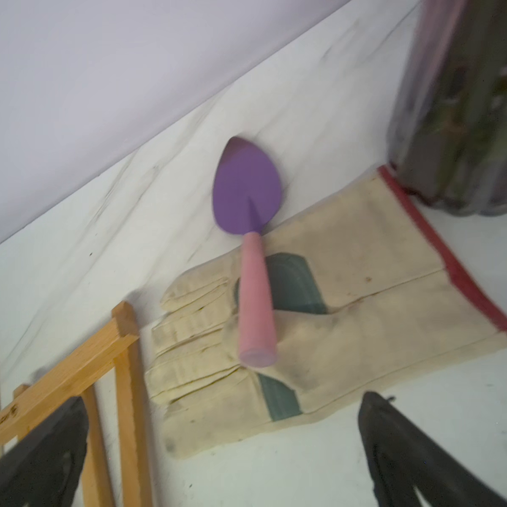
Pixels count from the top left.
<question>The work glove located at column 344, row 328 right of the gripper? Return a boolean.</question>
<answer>true</answer>
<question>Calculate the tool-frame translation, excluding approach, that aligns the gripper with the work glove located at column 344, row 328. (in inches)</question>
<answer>It's 3.3 inches right and 1.7 inches down in the gripper's frame.</answer>
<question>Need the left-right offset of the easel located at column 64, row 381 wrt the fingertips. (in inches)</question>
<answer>Just about 6.1 inches left.</answer>
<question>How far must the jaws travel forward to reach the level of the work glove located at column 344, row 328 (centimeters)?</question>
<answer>Estimated 8.9 centimeters.</answer>
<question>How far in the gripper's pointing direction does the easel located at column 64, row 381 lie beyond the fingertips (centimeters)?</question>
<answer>Approx. 13.1 centimeters.</answer>
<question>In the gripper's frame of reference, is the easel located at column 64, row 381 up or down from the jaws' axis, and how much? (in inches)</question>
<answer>The TCP, moving up or down in the gripper's frame to center on the easel located at column 64, row 381, needs to go 5.7 inches down.</answer>
